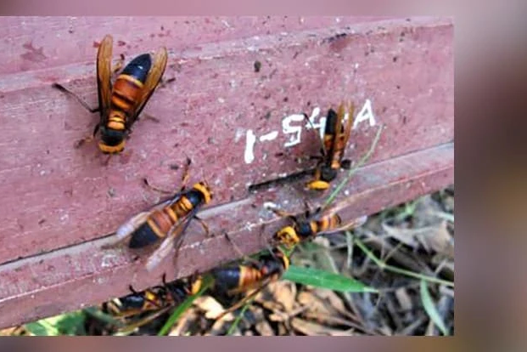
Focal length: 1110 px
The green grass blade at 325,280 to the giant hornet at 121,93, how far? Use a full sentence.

The green grass blade at 325,280 and the giant hornet at 121,93 are 0.107 m apart.

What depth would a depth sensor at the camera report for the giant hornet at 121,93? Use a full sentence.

The depth of the giant hornet at 121,93 is 0.402 m.

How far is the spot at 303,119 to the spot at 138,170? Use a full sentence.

The Euclidean distance from the spot at 303,119 to the spot at 138,170 measures 0.067 m.

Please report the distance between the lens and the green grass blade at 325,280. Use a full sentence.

From where the picture was taken, the green grass blade at 325,280 is about 0.429 m away.

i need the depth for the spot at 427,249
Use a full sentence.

The scene depth at the spot at 427,249 is 0.434 m.

